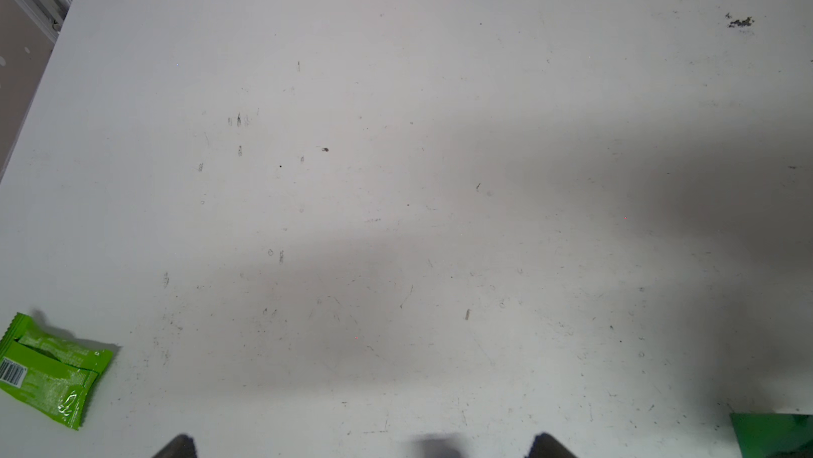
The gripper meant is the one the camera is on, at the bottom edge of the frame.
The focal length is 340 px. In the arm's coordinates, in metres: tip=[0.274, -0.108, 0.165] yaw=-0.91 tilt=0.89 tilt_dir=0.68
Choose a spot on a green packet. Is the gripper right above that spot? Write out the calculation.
Green packet: pixel (45, 370)
Going straight down, the gripper lands at: (364, 432)
Error right in the image ≈ -0.234 m
Error up in the image ≈ 0.038 m
Image right, in the arm's axes = (cos(yaw), sin(yaw)) = (cos(-0.91), sin(-0.91)) = (0.614, -0.790)
Image up, in the arm's axes = (-sin(yaw), cos(yaw)) = (0.790, 0.614)
Move = error right * image right + error up * image up = -0.234 * (0.614, -0.790) + 0.038 * (0.790, 0.614) = (-0.114, 0.208) m
New position = tip + move = (0.274, -0.108) + (-0.114, 0.208) = (0.160, 0.100) m
Distance to move = sqrt((-0.114)^2 + 0.208^2) = 0.237 m
Lined up (within 0.02 m)? 0.237 >= 0.02, so no
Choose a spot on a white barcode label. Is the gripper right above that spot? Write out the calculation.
White barcode label: pixel (12, 372)
Going straight down, the gripper lands at: (364, 432)
Error right in the image ≈ -0.258 m
Error up in the image ≈ 0.037 m
Image right, in the arm's axes = (cos(yaw), sin(yaw)) = (cos(-0.91), sin(-0.91)) = (0.614, -0.790)
Image up, in the arm's axes = (-sin(yaw), cos(yaw)) = (0.790, 0.614)
Move = error right * image right + error up * image up = -0.258 * (0.614, -0.790) + 0.037 * (0.790, 0.614) = (-0.129, 0.227) m
New position = tip + move = (0.274, -0.108) + (-0.129, 0.227) = (0.145, 0.119) m
Distance to move = sqrt((-0.129)^2 + 0.227^2) = 0.261 m
Lined up (within 0.02 m)? 0.261 >= 0.02, so no
